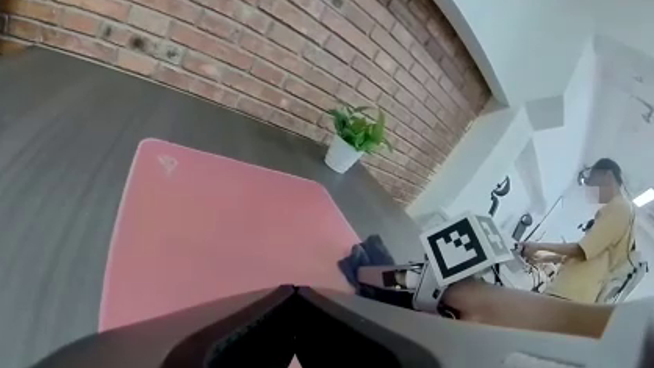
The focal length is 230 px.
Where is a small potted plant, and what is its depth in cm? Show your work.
Position in the image: (359, 135)
Edges: (334, 138), (387, 140)
Size in the image = sqrt((387 - 334)**2 + (140 - 138)**2) = 53 px
Physical size ~ 15.9 cm
Depth = focal length * physical size / size in the image = 230 * 15.9 / 53 = 69.0 cm
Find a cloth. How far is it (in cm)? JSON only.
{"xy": [370, 252], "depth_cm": 35.2}
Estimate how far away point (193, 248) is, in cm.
24.9
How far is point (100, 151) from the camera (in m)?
0.283
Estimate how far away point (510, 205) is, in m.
2.091
